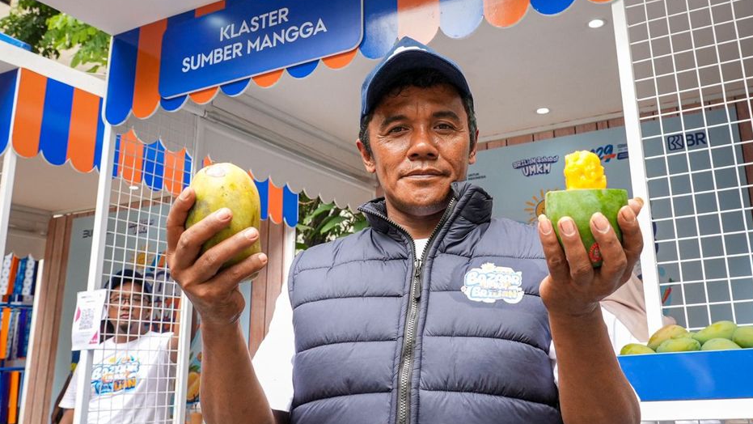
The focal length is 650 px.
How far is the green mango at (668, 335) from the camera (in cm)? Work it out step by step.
Opposite edges: (646, 345), (684, 328)
Actual size ≈ 15.5 cm
Apparent size = sqrt((684 - 646)^2 + (345 - 328)^2) = 42 px
Depth = focal length * actual size / apparent size = 650 * 15.5 / 42 = 239.9 cm
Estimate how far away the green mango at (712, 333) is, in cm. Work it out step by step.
Opposite edges: (693, 334), (735, 328)
Actual size ≈ 15.5 cm
Apparent size = sqrt((735 - 693)^2 + (334 - 328)^2) = 42 px
Depth = focal length * actual size / apparent size = 650 * 15.5 / 42 = 239.9 cm
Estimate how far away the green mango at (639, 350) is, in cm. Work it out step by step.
Opposite edges: (619, 352), (655, 352)
Actual size ≈ 13.2 cm
Apparent size = 655 - 619 = 36 px
Depth = focal length * actual size / apparent size = 650 * 13.2 / 36 = 238.3 cm
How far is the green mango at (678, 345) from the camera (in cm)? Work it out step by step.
Opposite edges: (656, 348), (701, 345)
Actual size ≈ 15.7 cm
Apparent size = sqrt((701 - 656)^2 + (348 - 345)^2) = 45 px
Depth = focal length * actual size / apparent size = 650 * 15.7 / 45 = 226.8 cm
